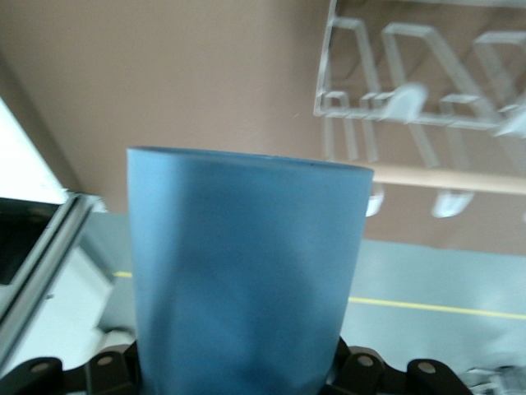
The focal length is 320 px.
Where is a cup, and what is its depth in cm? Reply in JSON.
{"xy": [246, 271], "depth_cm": 8.6}
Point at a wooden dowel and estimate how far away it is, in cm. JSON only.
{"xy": [449, 176], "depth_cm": 22.1}
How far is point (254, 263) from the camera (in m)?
0.085
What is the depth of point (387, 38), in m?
0.313
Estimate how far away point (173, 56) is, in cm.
35.3
